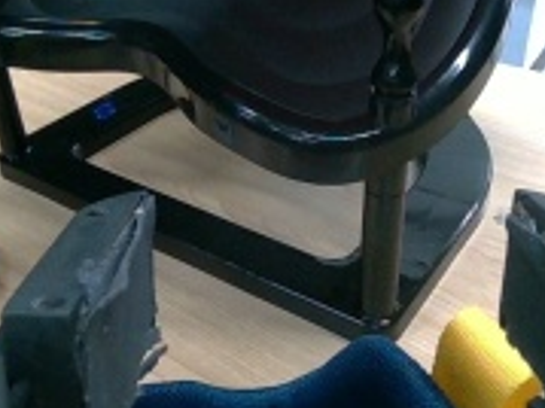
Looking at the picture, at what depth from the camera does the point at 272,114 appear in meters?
0.241

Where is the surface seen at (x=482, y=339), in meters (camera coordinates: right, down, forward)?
(0.044, 0.028, 0.139)

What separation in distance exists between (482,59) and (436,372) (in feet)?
0.448

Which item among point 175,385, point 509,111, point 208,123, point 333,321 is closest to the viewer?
point 175,385

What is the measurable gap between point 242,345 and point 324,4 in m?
0.152

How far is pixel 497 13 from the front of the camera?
24.8cm

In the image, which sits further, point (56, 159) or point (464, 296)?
point (56, 159)

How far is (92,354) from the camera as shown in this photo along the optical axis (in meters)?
0.072

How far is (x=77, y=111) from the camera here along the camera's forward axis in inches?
17.59

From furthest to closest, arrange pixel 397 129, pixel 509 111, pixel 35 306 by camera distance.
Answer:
pixel 509 111
pixel 397 129
pixel 35 306

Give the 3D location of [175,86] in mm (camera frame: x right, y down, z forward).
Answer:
(-40, -49, 275)

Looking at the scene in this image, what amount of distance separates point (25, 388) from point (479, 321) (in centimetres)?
10.1

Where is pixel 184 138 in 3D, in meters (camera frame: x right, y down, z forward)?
(-0.058, -0.043, 0.436)

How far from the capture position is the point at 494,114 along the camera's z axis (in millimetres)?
450

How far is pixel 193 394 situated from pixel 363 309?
134 millimetres

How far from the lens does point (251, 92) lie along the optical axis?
0.826ft

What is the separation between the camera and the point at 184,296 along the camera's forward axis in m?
0.317

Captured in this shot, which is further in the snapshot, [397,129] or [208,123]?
[208,123]

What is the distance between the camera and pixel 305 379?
0.559 ft

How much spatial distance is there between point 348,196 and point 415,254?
0.232 feet

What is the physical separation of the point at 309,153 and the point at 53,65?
14.7cm

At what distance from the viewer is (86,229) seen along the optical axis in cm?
9.0

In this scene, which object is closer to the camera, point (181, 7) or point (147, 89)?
point (181, 7)
